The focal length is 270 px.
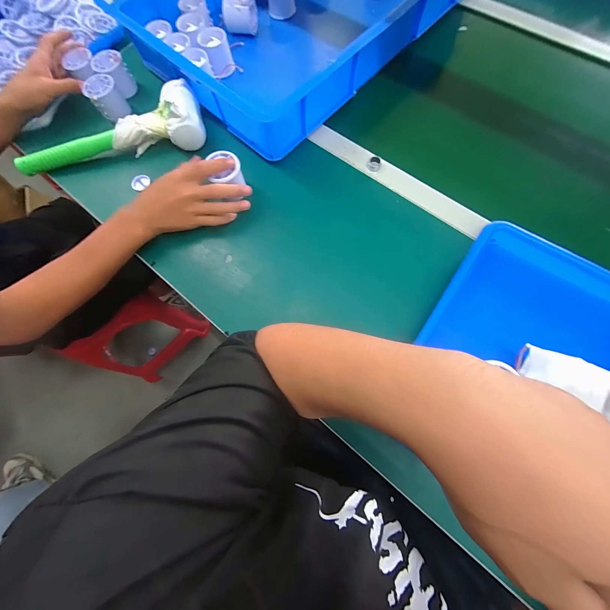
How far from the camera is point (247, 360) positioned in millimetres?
254

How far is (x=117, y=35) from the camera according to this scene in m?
0.544

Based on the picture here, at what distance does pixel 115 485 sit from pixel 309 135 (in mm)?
521

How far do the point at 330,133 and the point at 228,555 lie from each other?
0.549 meters

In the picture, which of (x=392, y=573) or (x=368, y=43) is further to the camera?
(x=368, y=43)

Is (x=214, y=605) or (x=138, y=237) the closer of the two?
(x=214, y=605)

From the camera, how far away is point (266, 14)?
54.6cm

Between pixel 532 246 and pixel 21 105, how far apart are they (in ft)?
2.853

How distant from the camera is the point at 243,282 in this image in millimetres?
413

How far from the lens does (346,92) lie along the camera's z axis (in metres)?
0.464

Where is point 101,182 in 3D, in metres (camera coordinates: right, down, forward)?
(-0.383, -0.231, 0.502)

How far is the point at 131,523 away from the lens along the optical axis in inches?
4.86

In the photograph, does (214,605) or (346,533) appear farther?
(346,533)

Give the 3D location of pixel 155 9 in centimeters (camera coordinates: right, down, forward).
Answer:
(-26.8, -52.8, 47.7)

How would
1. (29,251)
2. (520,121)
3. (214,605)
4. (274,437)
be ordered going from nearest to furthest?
1. (214,605)
2. (274,437)
3. (520,121)
4. (29,251)

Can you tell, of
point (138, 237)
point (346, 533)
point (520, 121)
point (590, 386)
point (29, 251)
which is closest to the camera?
point (346, 533)

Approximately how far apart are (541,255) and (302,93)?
412 millimetres

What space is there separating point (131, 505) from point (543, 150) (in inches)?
26.00

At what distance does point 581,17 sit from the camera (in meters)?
0.554

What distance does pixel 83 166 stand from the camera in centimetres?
48.7

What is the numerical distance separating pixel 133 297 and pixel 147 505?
828mm

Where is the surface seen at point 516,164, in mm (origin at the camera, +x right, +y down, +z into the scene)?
(376, -250, 474)

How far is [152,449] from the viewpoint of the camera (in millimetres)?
152
